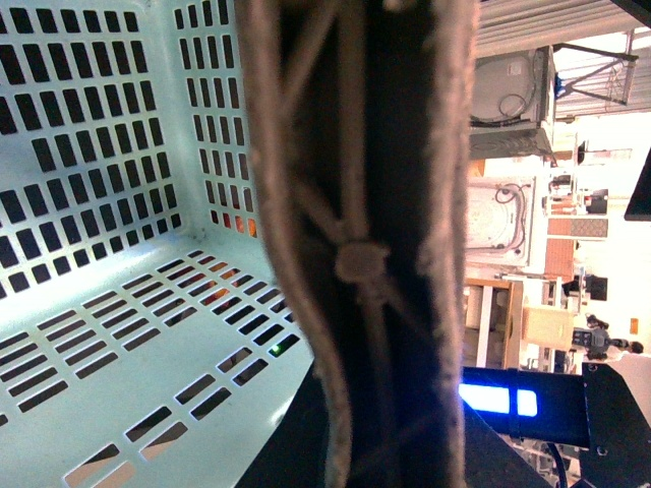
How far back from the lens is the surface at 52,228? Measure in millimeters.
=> Around 273 mm.
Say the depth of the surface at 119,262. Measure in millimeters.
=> It's about 316 mm away.
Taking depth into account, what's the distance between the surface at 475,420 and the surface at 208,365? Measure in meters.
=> Around 0.205 m.
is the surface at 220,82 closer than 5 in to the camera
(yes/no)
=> No
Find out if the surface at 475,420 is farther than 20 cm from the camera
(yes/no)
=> No
